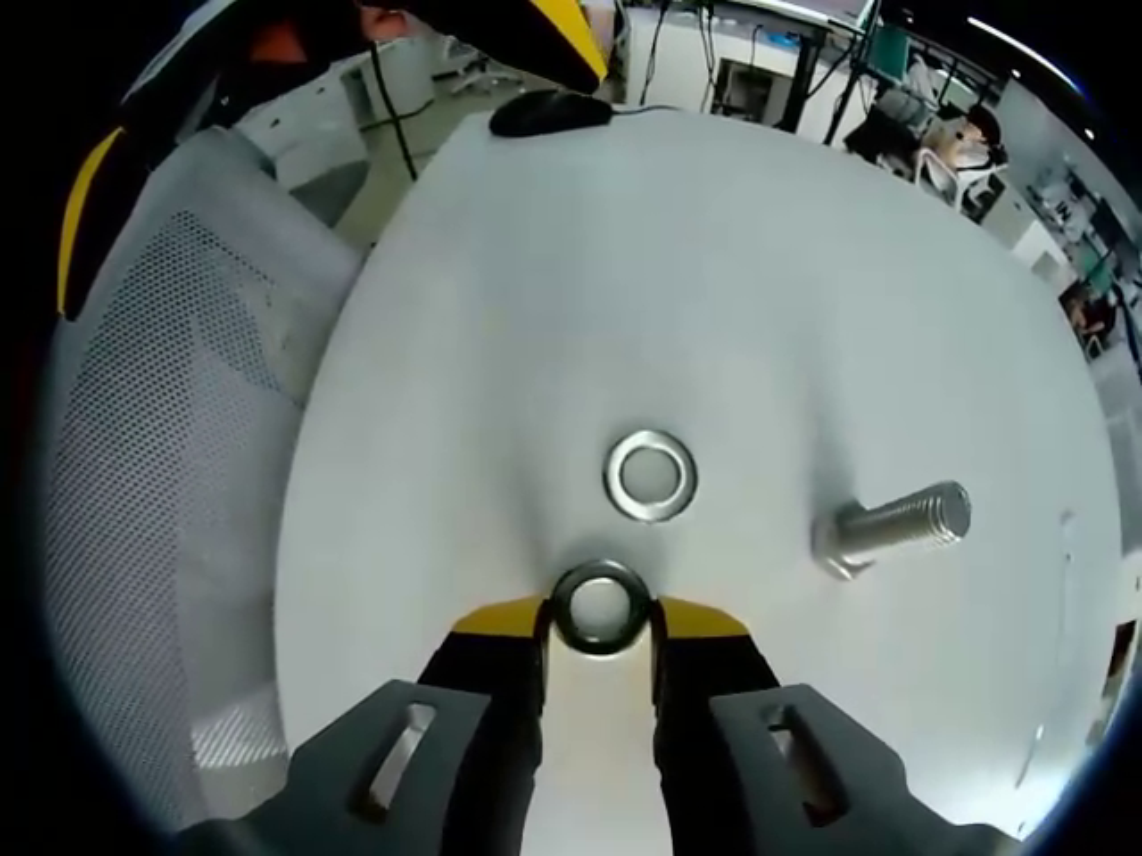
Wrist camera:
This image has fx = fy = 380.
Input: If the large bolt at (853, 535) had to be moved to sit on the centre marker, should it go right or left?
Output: Left
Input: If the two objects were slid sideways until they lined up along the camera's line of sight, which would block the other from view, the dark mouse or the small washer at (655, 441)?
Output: The small washer
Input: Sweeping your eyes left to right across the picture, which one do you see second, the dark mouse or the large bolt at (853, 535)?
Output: The large bolt
